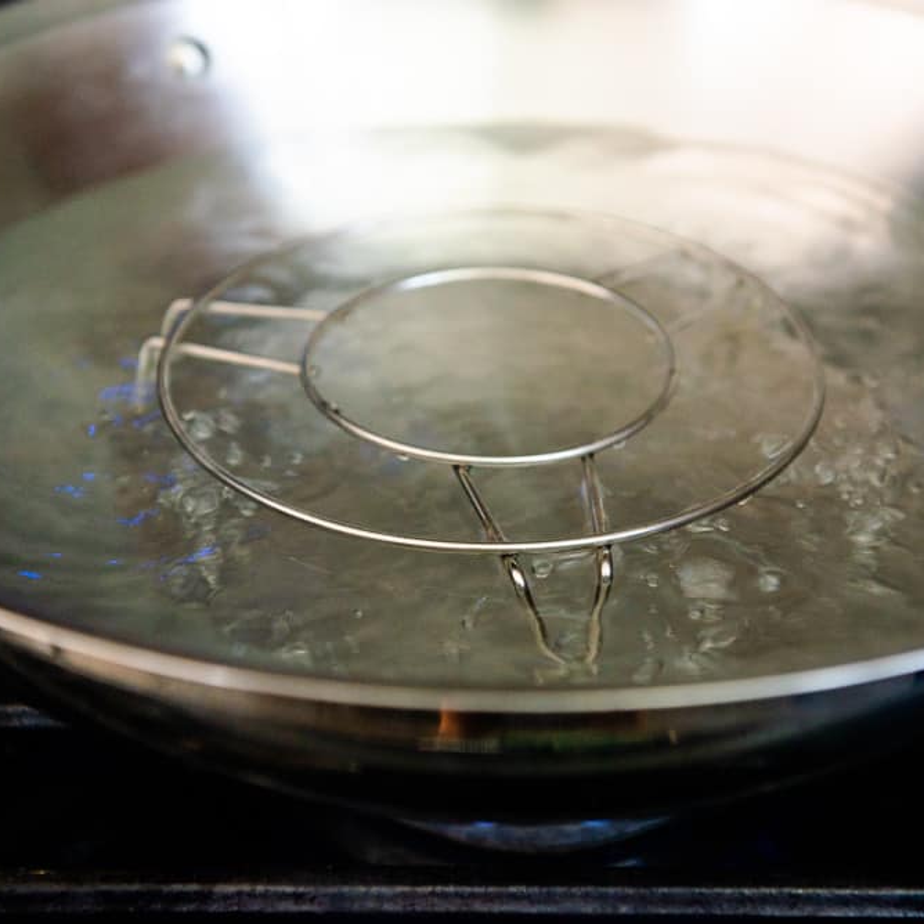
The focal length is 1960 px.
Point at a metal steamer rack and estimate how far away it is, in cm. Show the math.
Position in the image: (497, 343)
Opposite edges: (143, 343), (823, 393)
Apparent span = √((823 - 143)² + (393 - 343)²) = 682 px
Real span ≈ 16.0 cm
Depth = focal length × real span / apparent span = 1960 × 16.0 / 682 = 46.0 cm
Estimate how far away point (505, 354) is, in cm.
45.5
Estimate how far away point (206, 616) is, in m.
0.379
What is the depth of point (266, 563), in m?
0.390
